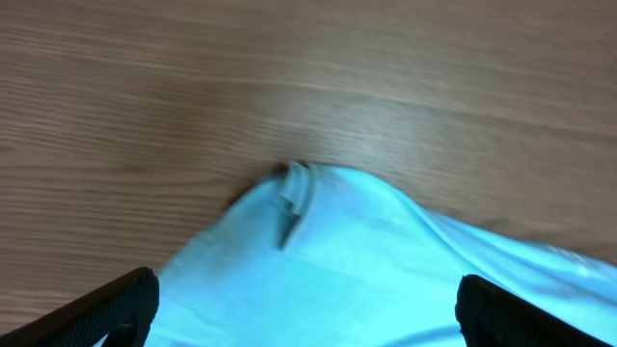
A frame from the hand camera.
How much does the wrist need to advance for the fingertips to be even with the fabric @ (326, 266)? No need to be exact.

around 6 inches

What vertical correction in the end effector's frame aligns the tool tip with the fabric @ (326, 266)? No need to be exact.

down by 5 inches

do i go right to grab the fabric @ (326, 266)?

yes

